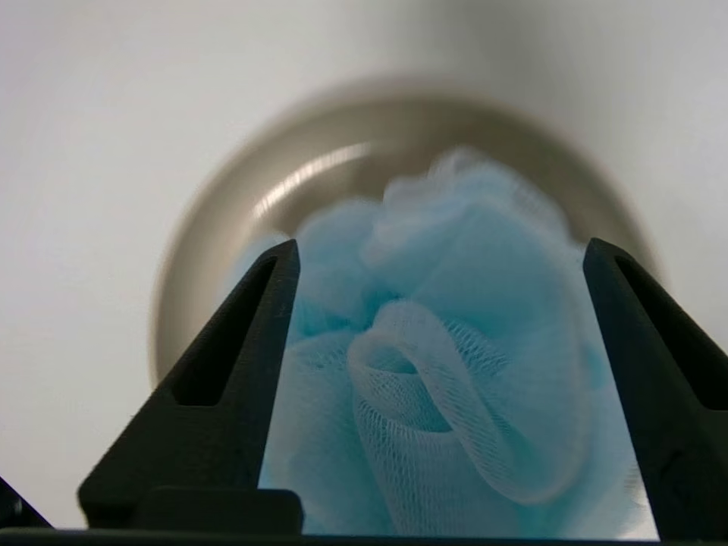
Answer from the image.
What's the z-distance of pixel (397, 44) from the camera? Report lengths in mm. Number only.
240

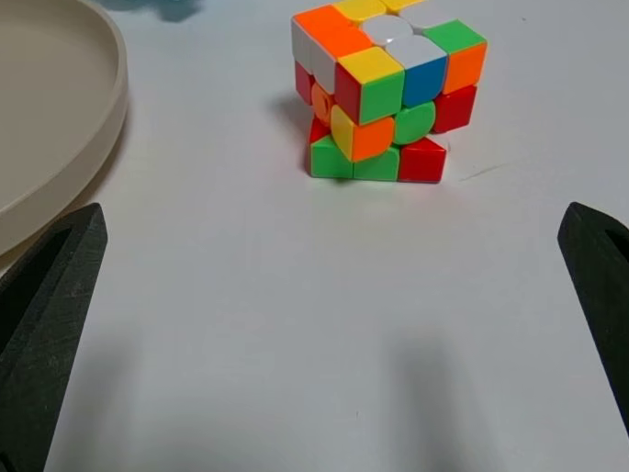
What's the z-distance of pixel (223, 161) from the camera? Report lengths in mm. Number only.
273

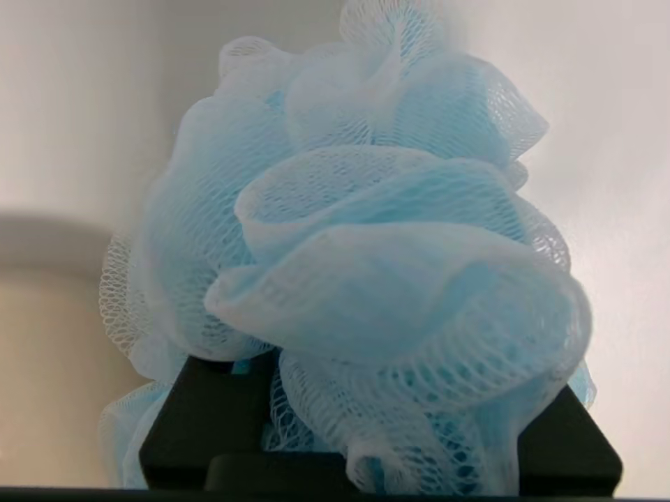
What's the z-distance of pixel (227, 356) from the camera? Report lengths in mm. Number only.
92

